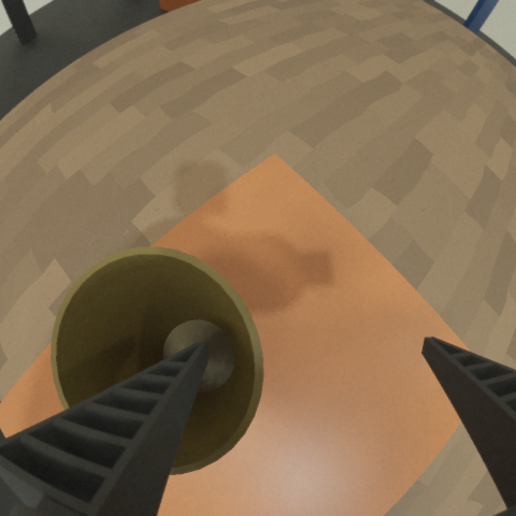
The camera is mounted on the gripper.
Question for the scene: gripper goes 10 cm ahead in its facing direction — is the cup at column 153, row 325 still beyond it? No
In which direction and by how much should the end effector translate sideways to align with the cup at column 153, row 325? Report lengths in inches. From here, 3.8 in to the left.
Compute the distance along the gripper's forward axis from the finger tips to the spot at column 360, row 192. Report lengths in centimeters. Approximately 17.3 cm.
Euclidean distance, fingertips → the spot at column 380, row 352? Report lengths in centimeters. It's 13.3 cm.
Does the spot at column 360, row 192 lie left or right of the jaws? Easy: right.
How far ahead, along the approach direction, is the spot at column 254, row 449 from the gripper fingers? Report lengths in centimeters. Looks like 4.9 cm.
